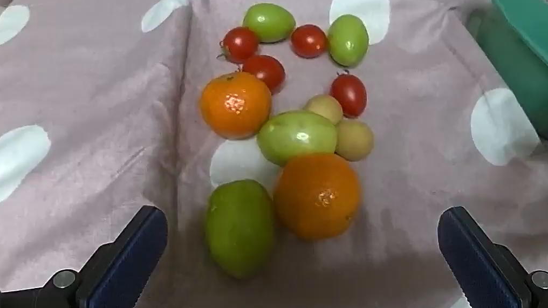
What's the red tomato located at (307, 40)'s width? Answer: 3.0 cm
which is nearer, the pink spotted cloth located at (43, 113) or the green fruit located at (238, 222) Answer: the green fruit
